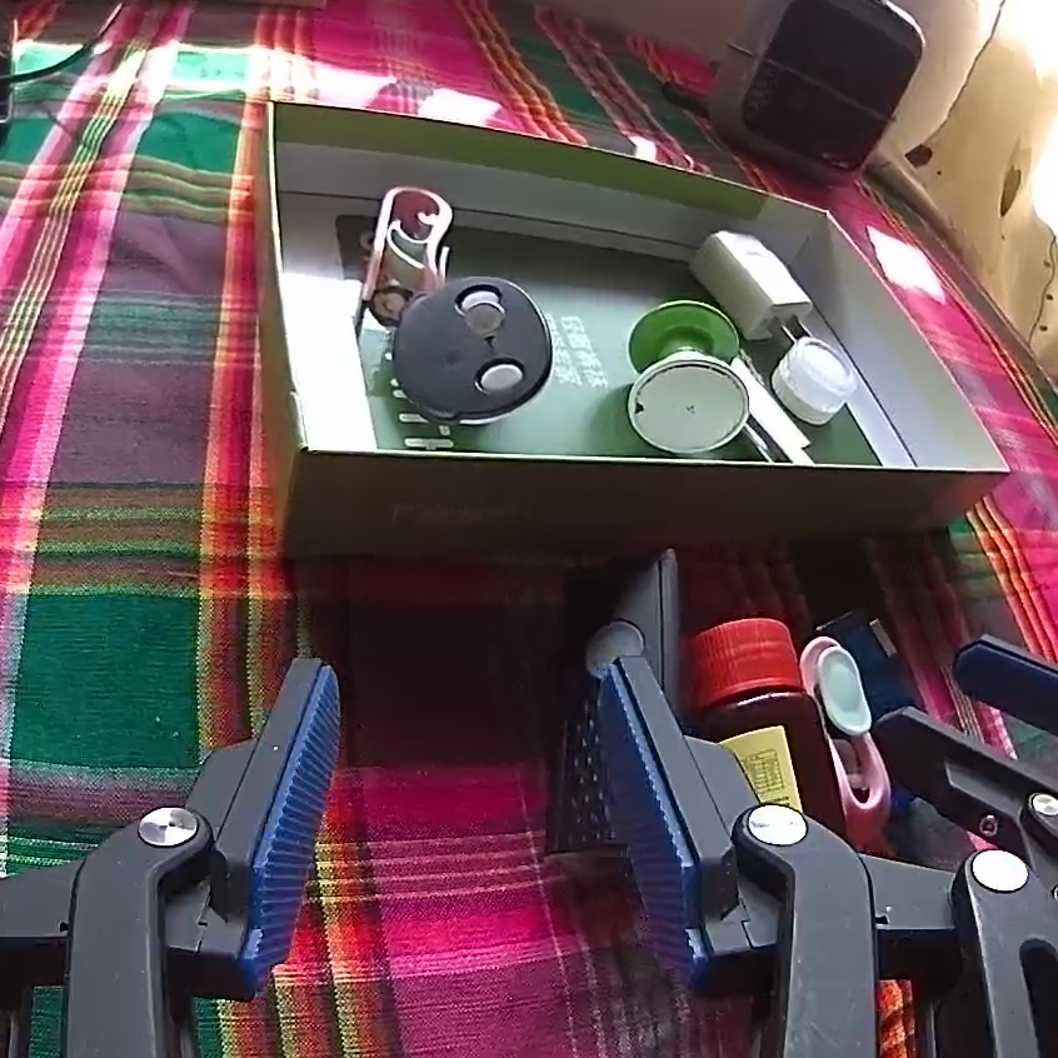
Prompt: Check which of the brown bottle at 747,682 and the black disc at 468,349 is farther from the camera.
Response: It's the black disc.

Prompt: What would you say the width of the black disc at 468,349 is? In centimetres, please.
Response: I'd put it at 4.1 cm.

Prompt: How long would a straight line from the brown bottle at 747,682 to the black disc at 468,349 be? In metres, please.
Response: 0.106 m

